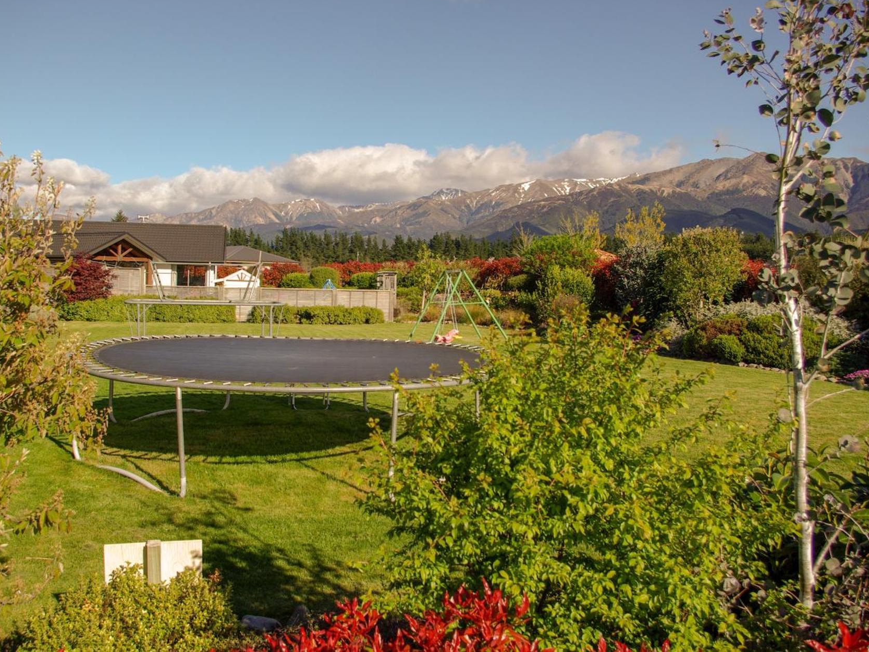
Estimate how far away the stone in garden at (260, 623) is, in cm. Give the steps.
Edges: (240, 621), (281, 626)
Actual size ≈ 17.0 cm
Size in pixels = sqrt((281 - 240)^2 + (626 - 621)^2) = 41 px
Focal length ≈ 620 px
Distance from the camera = focal length * actual size / size in pixels = 620 * 17.0 / 41 = 257.1 cm
